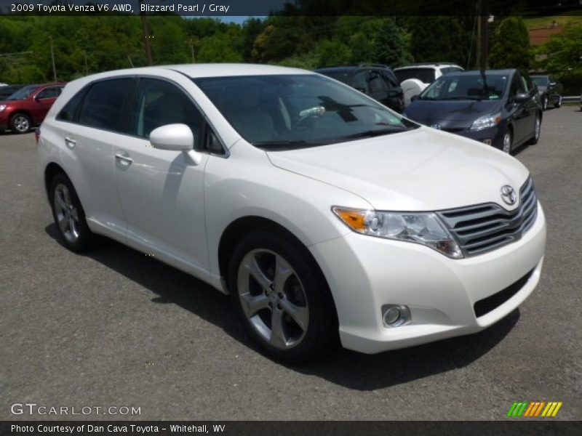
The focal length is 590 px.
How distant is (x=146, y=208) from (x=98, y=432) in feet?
5.56

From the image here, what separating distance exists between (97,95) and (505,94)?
268 inches

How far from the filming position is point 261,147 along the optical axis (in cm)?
352

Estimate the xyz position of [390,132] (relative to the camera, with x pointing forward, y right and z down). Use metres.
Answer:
(4.12, 0.70, -0.60)

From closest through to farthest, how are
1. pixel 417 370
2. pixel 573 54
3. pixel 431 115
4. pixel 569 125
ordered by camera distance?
pixel 417 370 < pixel 431 115 < pixel 569 125 < pixel 573 54

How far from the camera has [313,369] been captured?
3260 millimetres

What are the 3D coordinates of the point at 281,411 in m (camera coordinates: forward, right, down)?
(2.89, -0.04, 0.95)

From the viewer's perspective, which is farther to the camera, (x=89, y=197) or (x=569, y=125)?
(x=569, y=125)

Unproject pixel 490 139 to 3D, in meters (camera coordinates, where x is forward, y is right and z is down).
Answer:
(8.66, 2.95, -1.15)

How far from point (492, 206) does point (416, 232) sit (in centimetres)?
55

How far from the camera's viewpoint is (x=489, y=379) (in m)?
3.09

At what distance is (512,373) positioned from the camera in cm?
313

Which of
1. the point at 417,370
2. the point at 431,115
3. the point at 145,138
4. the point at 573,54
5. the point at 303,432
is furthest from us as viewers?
the point at 573,54

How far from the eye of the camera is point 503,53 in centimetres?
3856

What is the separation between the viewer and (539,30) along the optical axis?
56.1 m

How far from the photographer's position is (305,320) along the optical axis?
10.2ft

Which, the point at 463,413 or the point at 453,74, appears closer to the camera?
the point at 463,413

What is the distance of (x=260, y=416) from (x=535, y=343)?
170 centimetres

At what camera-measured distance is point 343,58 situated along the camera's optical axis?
66.0 meters

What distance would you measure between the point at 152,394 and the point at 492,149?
8.95 feet

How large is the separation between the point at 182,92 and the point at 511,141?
22.6 feet

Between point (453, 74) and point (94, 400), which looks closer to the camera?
point (94, 400)

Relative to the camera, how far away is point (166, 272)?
192 inches
